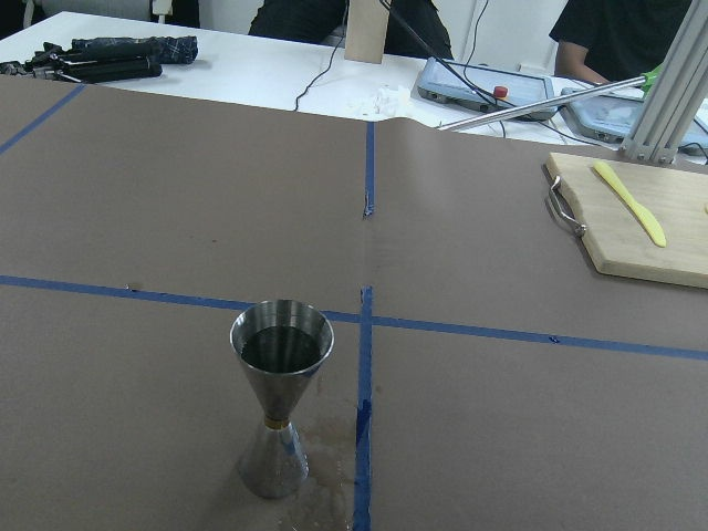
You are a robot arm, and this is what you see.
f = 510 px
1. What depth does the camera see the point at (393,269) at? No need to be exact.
It's roughly 48 centimeters from the lens.
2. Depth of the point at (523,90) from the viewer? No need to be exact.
116 centimeters, roughly.
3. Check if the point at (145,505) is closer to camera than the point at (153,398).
yes
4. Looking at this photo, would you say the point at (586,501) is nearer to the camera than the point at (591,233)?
yes
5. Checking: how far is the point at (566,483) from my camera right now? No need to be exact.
Approximately 33 centimeters.
